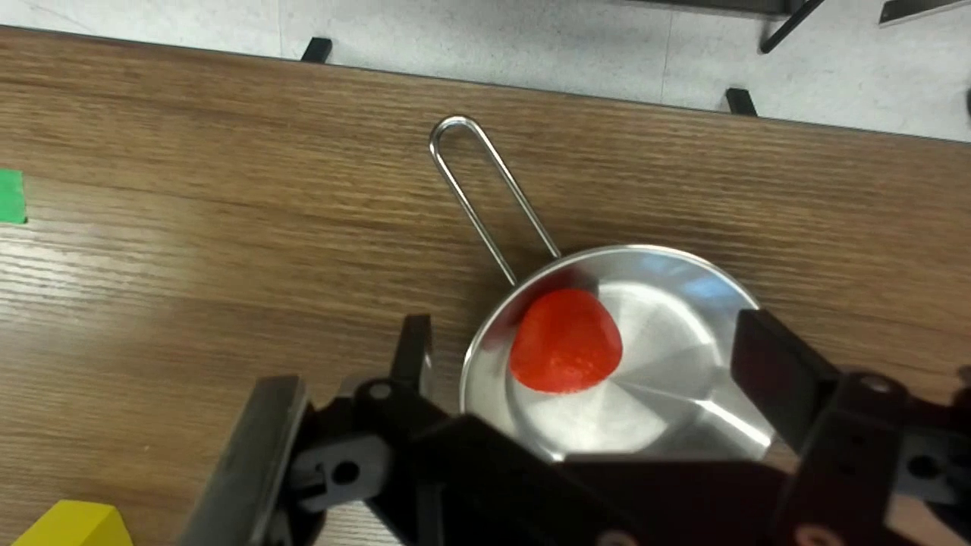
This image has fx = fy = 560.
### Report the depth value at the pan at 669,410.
0.253 m

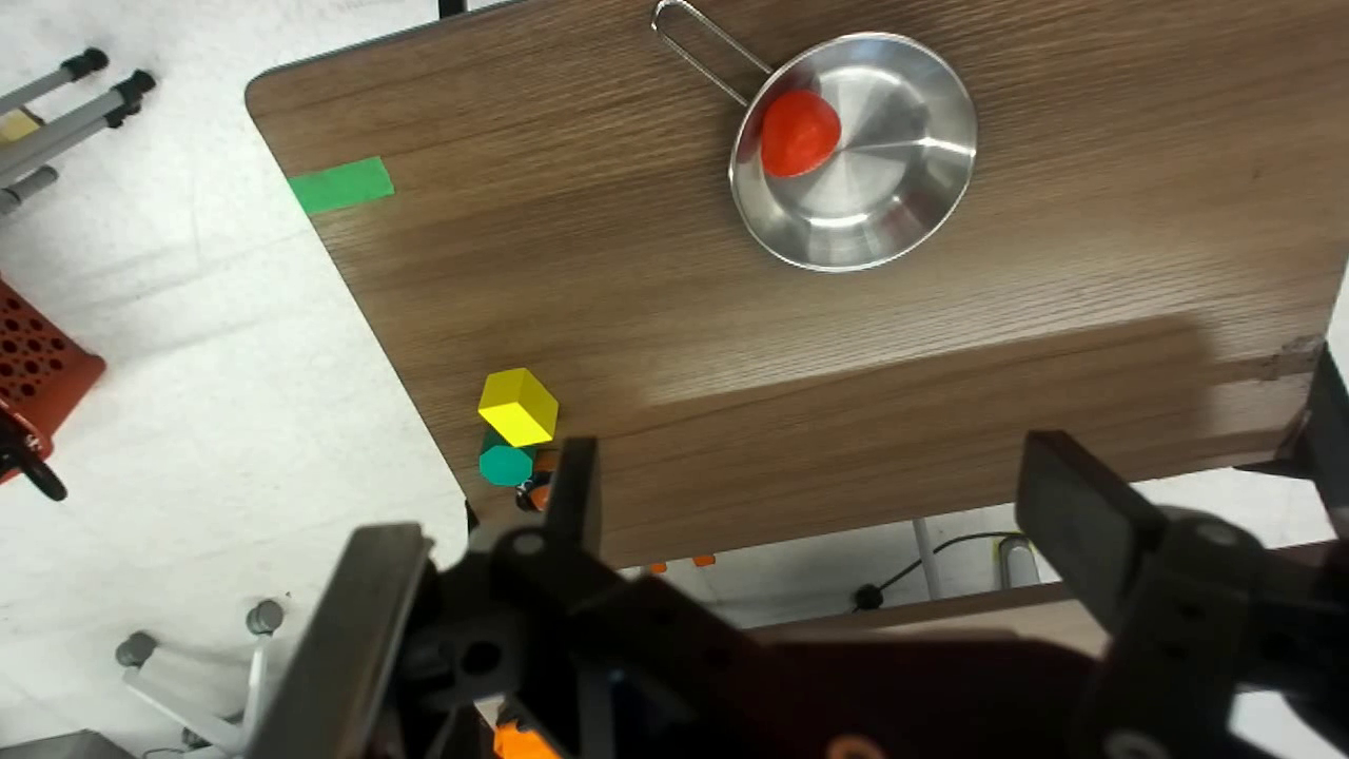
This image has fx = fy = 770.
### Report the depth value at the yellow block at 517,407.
0.510 m

